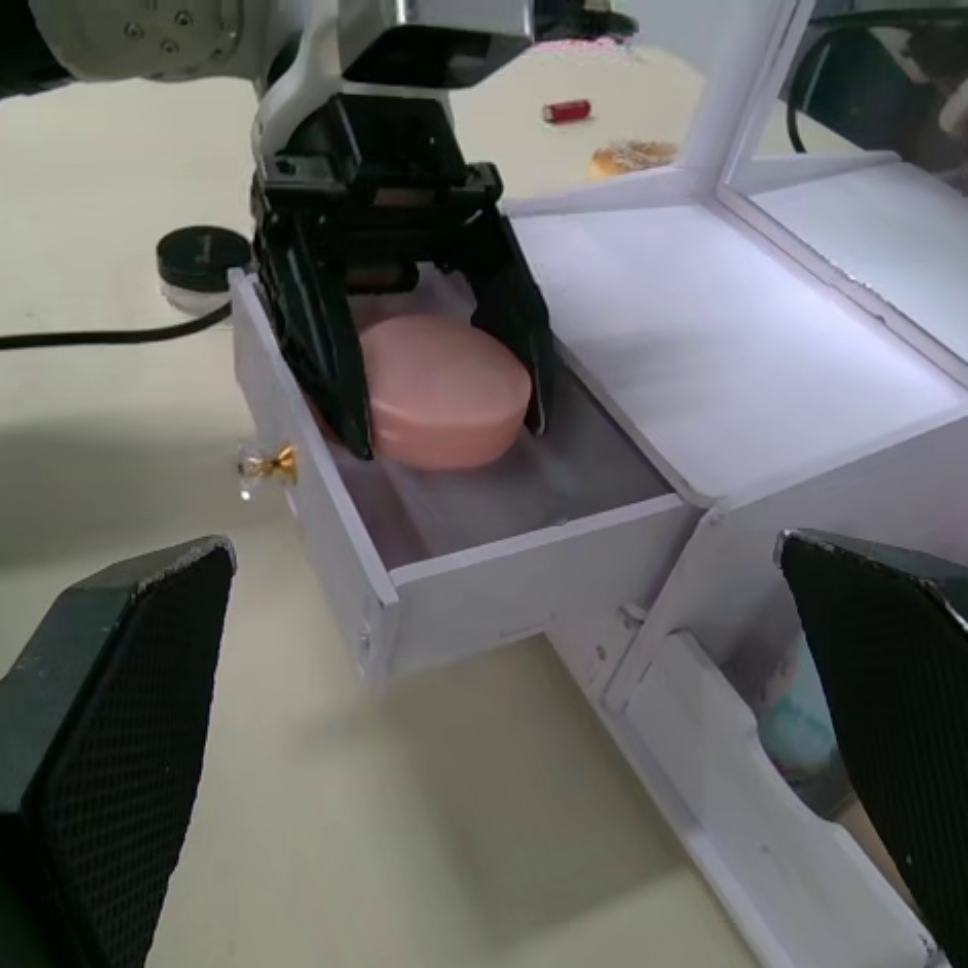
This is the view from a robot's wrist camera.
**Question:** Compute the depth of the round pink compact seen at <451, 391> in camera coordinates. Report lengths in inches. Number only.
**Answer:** 9.1

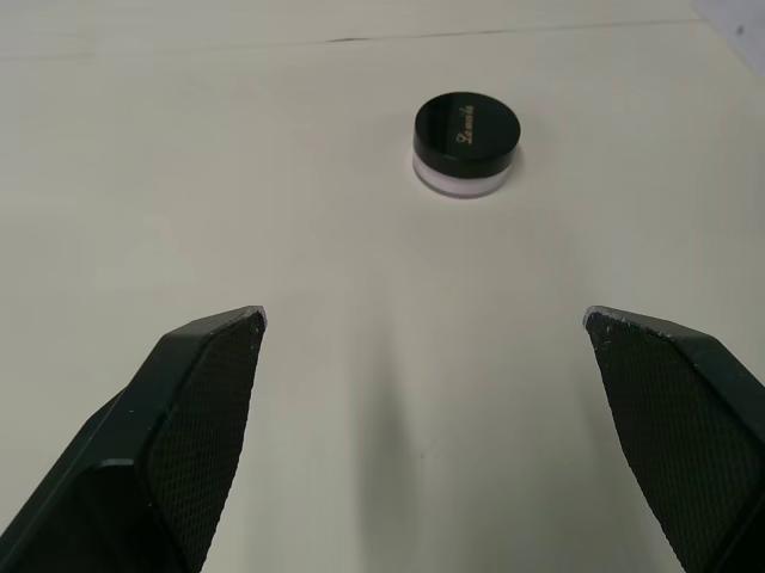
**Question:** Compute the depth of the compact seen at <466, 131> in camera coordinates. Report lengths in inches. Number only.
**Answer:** 9.2

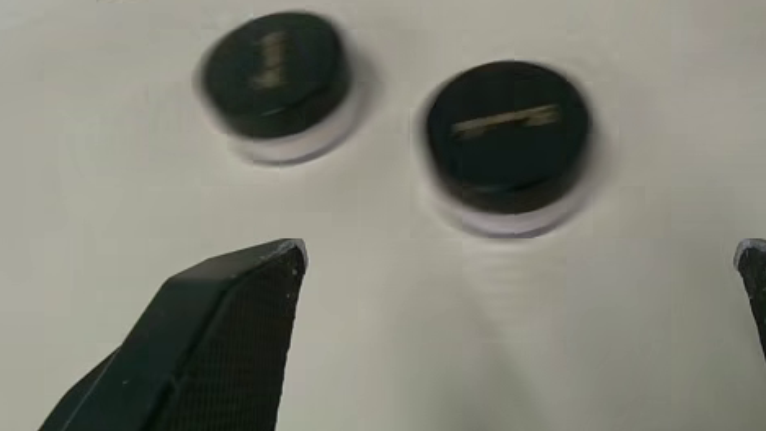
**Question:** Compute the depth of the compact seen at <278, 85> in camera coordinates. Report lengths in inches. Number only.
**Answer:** 8.5

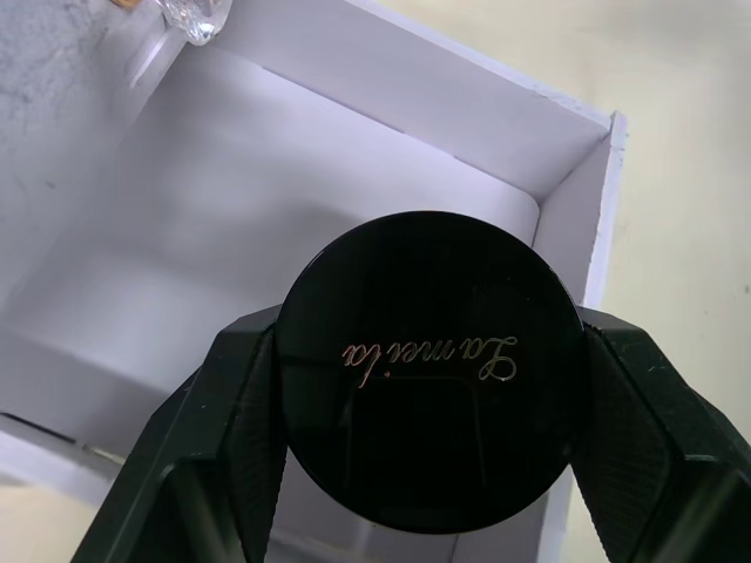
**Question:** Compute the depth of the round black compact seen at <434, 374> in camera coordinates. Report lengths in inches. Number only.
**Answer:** 2.9

